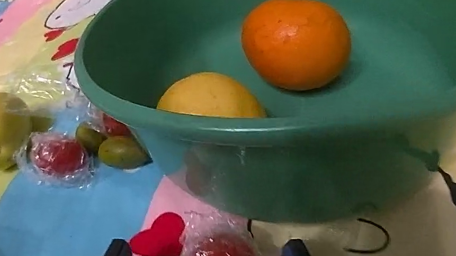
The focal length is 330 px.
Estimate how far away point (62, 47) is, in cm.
33.0
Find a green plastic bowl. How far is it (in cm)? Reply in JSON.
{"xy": [347, 146], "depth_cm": 7.6}
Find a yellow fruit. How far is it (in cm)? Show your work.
Pixel: (209, 94)
Endpoints: (165, 92), (253, 96)
Apparent span = sqrt((253 - 165)**2 + (96 - 92)**2) = 88 px
Actual span ~ 3.9 cm
Depth = focal length * actual span / apparent span = 330 * 3.9 / 88 = 14.6 cm
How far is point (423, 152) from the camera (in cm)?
8.6
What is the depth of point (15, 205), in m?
0.188
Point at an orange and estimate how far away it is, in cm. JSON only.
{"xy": [297, 42], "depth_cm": 15.9}
